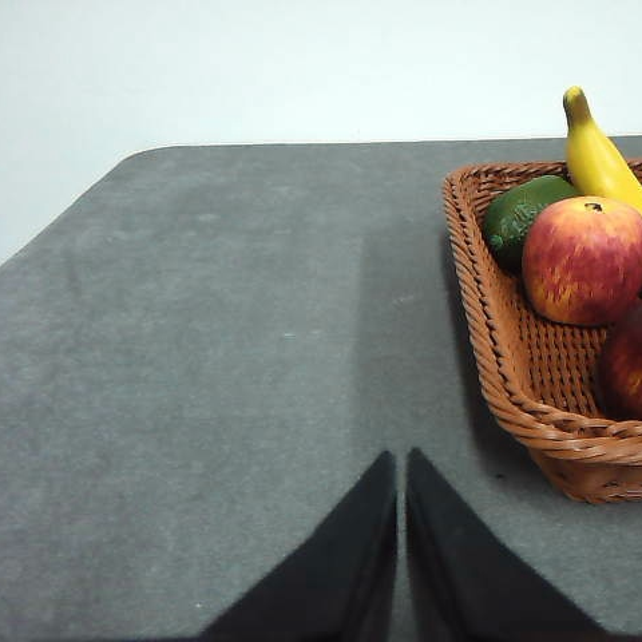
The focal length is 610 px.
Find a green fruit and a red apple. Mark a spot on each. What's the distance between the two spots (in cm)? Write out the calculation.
Green fruit: at (512, 213), depth ~ 38.5 cm
Red apple: at (586, 250), depth ~ 31.8 cm
Gap across the image ~ 4.1 cm
Depth gap = 38.5 - 31.8 = 6.7 cm
Total distance = sqrt(gap across the image**2 + depth gap**2) = sqrt(4.1**2 + 6.7**2) = 7.9 cm
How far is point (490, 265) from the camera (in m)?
0.360
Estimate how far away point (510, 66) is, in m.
0.662
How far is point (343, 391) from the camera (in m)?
0.323
